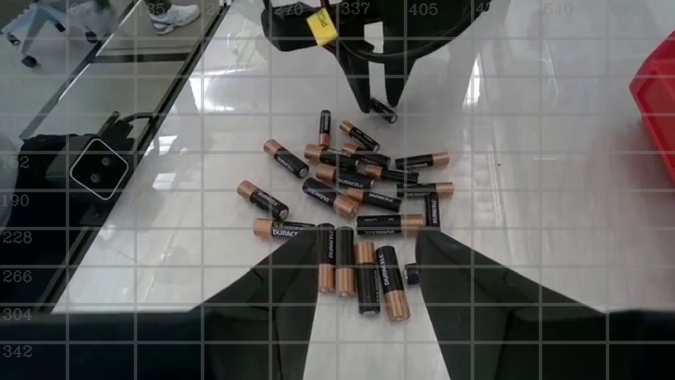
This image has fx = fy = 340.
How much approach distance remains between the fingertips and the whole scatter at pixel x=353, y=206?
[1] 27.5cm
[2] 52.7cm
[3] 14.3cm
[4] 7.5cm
[3] 14.3cm
